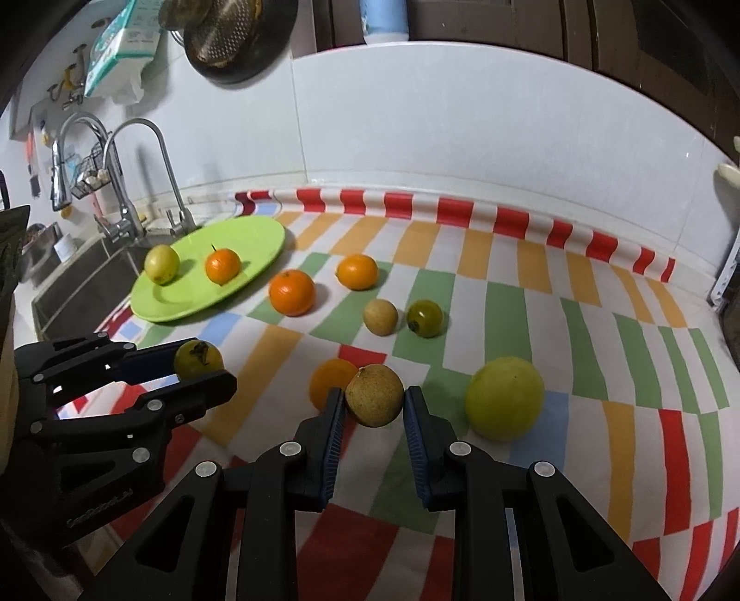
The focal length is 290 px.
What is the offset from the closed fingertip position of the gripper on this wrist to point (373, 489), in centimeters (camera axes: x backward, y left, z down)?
(-0.9, 0.2, 5.8)

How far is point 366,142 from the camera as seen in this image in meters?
0.332

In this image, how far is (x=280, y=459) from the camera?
0.236 feet

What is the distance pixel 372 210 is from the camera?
1.241 ft

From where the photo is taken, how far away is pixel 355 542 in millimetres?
115

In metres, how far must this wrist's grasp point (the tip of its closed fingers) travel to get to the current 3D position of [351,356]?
0.081

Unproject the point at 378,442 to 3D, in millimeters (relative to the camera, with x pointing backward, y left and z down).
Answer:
(-159, -3, 74)

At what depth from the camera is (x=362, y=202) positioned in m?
0.374

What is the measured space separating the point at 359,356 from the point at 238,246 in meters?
0.248

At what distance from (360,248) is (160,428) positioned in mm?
276

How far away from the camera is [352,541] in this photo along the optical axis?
0.116 metres

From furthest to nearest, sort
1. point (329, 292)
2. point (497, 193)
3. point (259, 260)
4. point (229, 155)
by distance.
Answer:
point (229, 155) > point (497, 193) > point (259, 260) > point (329, 292)

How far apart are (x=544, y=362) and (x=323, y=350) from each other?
0.562 ft

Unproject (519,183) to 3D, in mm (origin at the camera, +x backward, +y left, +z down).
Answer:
(-299, -185, -171)

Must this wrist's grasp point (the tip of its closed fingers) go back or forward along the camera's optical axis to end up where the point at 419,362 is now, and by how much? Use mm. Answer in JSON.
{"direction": "forward", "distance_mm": 72}

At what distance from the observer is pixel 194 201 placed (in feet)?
1.593

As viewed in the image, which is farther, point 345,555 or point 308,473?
point 345,555

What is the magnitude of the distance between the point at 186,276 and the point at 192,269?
0.016m

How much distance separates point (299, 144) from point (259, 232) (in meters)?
0.151

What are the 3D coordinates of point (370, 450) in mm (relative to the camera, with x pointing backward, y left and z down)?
(-155, 2, 78)

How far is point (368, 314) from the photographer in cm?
21.3

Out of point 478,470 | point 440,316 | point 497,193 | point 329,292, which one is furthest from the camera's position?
point 497,193

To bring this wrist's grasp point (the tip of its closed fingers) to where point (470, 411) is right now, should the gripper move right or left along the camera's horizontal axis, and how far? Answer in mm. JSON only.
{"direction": "right", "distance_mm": 54}

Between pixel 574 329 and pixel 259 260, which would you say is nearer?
pixel 574 329

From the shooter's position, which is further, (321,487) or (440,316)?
(440,316)

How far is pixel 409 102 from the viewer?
0.276 m

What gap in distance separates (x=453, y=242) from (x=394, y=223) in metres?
0.086
